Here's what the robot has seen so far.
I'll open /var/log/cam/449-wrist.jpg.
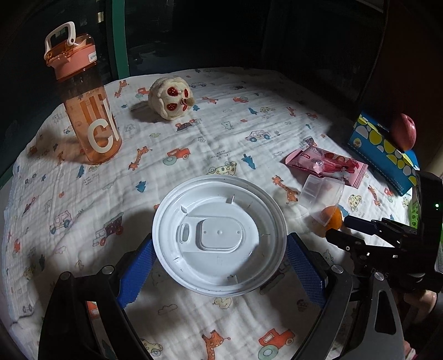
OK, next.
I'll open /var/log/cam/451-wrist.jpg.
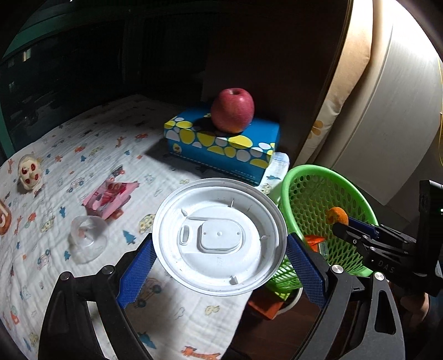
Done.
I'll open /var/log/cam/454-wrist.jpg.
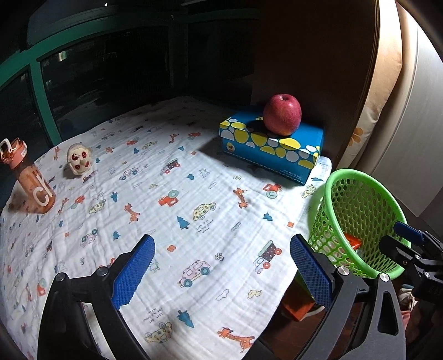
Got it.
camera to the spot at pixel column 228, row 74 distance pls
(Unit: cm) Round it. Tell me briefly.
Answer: It's roughly 58 centimeters from the lens.
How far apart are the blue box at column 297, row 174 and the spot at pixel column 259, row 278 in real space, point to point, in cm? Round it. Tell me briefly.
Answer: About 22 centimeters apart.
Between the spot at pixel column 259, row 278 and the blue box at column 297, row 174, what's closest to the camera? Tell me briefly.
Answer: The spot at pixel column 259, row 278, by the look of it.
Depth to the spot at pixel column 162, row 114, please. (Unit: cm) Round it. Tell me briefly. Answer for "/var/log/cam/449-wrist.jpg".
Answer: Around 29 centimeters.
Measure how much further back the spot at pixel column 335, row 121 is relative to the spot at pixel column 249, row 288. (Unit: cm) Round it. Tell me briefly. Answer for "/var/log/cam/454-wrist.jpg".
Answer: 13 centimeters more distance.
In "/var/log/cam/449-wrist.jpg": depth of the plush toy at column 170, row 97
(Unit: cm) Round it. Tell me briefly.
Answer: The camera is 27 centimeters from the plush toy at column 170, row 97.
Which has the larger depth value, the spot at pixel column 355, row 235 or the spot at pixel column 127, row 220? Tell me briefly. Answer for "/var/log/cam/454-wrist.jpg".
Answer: The spot at pixel column 355, row 235 sits farther back.
